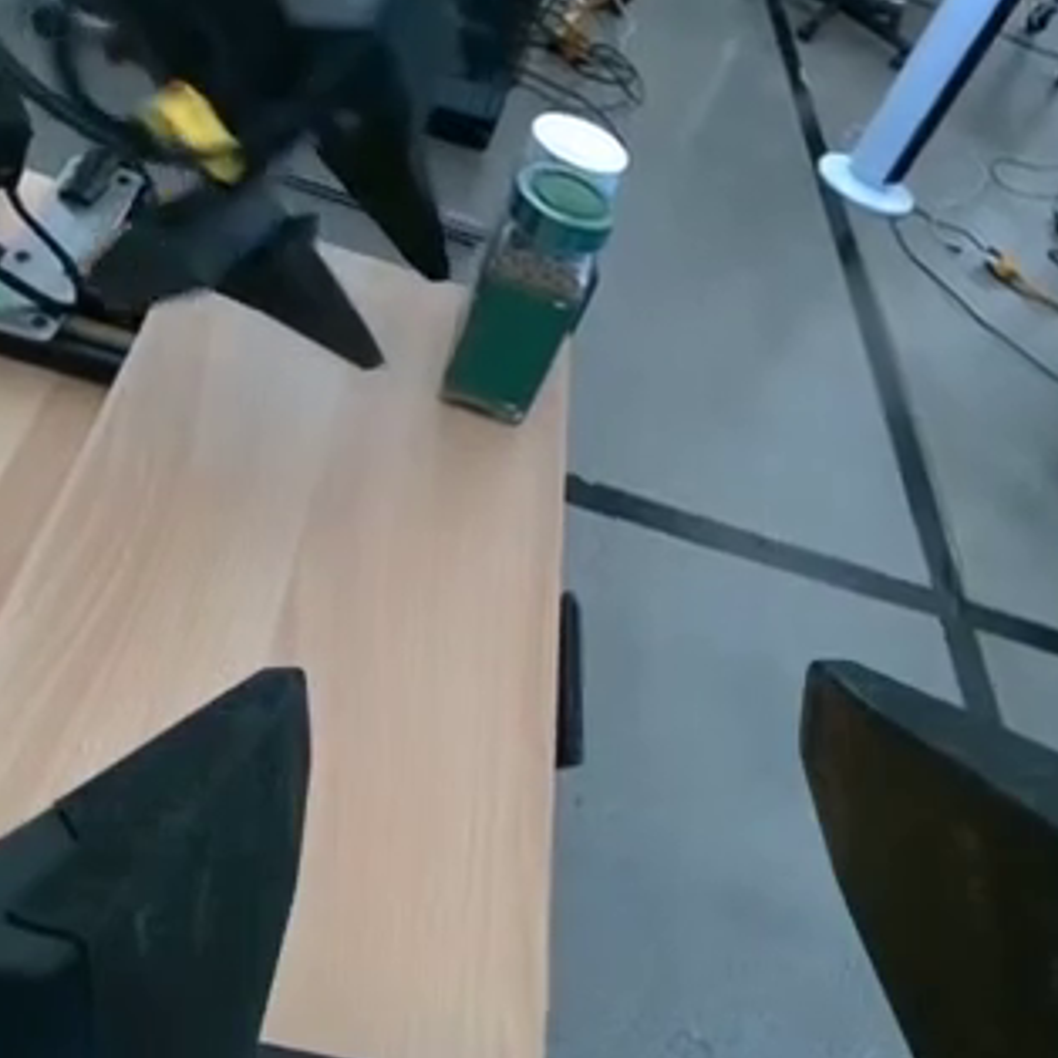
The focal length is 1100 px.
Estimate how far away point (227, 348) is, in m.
0.487
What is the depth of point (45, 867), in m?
0.066
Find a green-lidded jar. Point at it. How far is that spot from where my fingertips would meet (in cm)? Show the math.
Where the fingertips would meet: pixel (557, 721), depth ~ 10.9 cm
Green-lidded jar: pixel (527, 301), depth ~ 46.7 cm
Forward = object depth - fingertip depth = 46.7 - 10.9 = 35.8 cm
Right of the fingertips ~ 2.2 cm
Down from the fingertips ~ -11.8 cm
Total distance = sqrt(forward**2 + right**2 + down**2) = sqrt(35.8**2 + 2.2**2 + (-11.8)**2) = 37.8 cm
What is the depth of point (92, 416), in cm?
62.8
